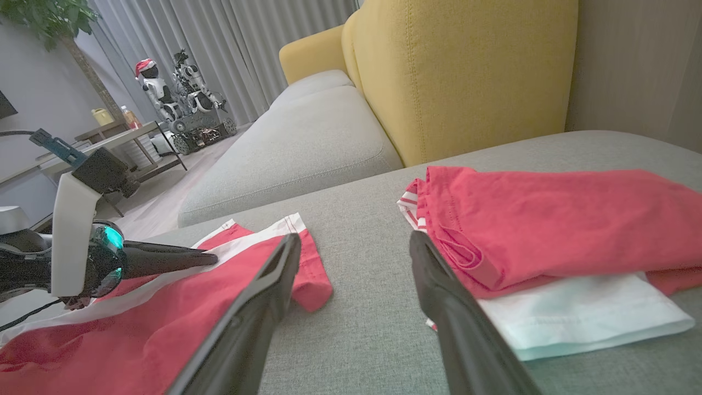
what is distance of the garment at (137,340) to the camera 222 mm.
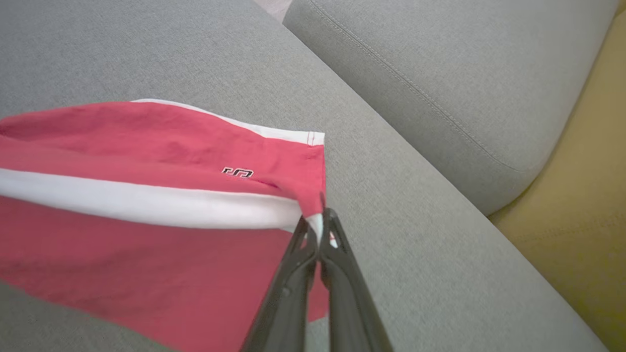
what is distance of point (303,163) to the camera 258 mm.
